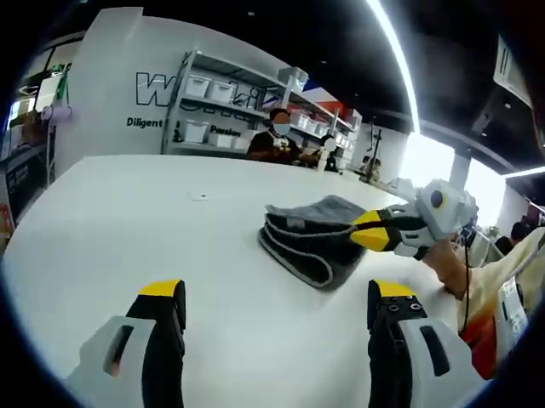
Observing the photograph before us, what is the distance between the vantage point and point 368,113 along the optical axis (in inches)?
186.72

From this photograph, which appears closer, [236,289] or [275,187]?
[236,289]

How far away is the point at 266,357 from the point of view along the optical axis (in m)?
0.112

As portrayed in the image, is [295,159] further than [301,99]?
No

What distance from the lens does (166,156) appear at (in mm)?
745

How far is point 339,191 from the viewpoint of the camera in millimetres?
866

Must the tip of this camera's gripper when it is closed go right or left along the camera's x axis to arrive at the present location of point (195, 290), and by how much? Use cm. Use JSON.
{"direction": "left", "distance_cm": 8.3}

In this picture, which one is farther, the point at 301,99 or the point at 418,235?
the point at 301,99

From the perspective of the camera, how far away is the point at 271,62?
2.563 metres

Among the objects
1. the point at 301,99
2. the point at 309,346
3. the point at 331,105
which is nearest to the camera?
the point at 309,346

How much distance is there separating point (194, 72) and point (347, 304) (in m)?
2.810

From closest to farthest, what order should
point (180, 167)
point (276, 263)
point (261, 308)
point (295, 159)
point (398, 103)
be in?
point (261, 308)
point (276, 263)
point (180, 167)
point (295, 159)
point (398, 103)

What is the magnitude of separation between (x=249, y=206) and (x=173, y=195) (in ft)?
0.608

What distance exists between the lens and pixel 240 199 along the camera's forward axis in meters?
0.452

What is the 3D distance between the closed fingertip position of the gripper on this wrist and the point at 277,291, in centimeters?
8.9

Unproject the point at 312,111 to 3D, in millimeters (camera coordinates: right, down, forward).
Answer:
(844, -2097, 3657)

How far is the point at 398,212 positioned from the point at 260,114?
2405 millimetres

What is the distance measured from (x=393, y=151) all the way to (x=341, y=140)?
2.500 m

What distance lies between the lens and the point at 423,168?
423.9 cm

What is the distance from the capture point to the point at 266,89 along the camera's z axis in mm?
2747

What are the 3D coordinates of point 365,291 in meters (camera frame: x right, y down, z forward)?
(0.132, 0.128, 0.218)

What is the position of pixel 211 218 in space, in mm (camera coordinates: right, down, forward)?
(-119, 27, 320)

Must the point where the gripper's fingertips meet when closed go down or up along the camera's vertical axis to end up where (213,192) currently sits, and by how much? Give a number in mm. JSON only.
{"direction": "up", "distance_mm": 81}

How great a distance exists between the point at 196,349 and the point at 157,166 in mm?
654

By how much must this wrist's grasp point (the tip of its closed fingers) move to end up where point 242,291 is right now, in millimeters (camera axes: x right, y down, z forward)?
(-35, 47, 60)

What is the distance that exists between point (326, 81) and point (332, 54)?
122.1 cm

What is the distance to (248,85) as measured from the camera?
99.78 inches
